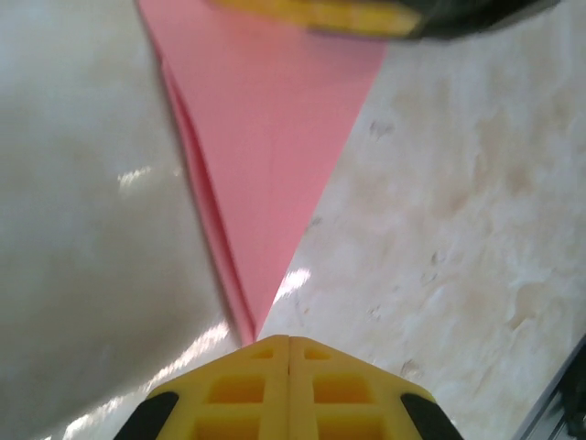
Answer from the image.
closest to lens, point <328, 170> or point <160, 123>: Point <160, 123>
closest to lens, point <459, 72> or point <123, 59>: Point <123, 59>
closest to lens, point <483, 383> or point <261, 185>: Point <261, 185>
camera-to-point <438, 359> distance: 183 mm
